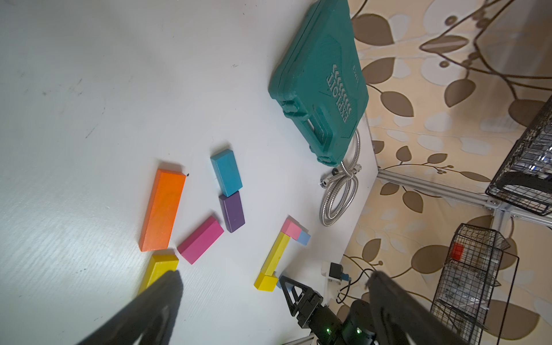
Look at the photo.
Input: How far forward must the end effector still travel before its fingertips draw level with the purple block located at (231, 203)?
Output: 18.1 cm
Input: Sideways, where's the small light blue block located at (223, 161) compared to the fingertips?
Output: left by 7.2 cm
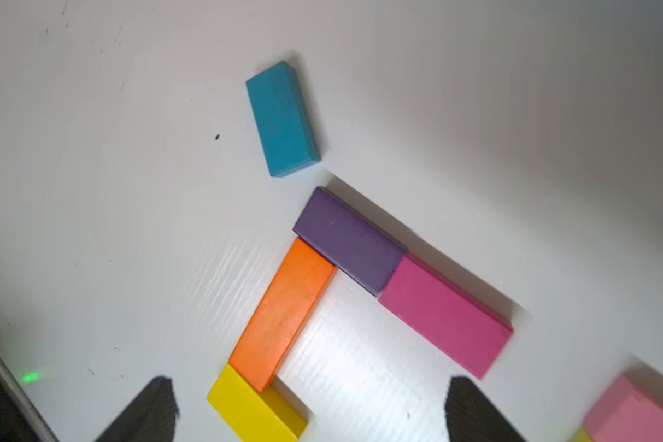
Input: How far forward must the end effector still travel before its fingertips draw level with the teal rectangular block located at (276, 100)?
Output: 15.6 cm
Input: Sideways, where's the teal rectangular block located at (276, 100) compared to the fingertips?
Output: left by 1.6 cm
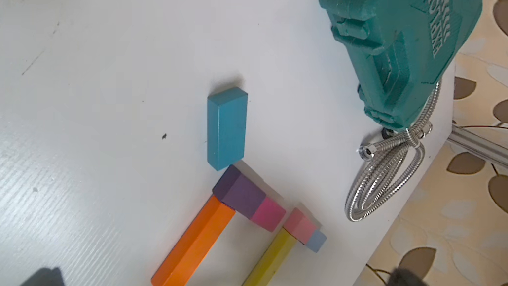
Input: How far forward must the end effector still travel before its fingertips draw level with the long yellow block located at (283, 240)?
Output: 22.8 cm
Input: Sideways, where's the long yellow block located at (283, 240) compared to the fingertips?
Output: right by 7.3 cm
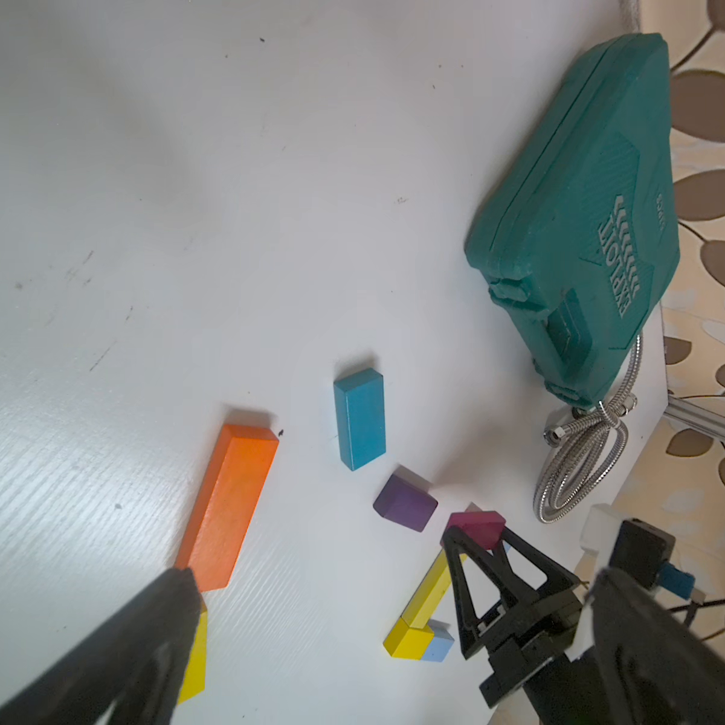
Input: How far forward must the end effector still travel before its fingertips draw level with the light blue block located at (361, 388)?
Output: 15.6 cm
Input: Sideways, where's the long orange block located at (240, 459) compared to the fingertips?
Output: left by 8.1 cm
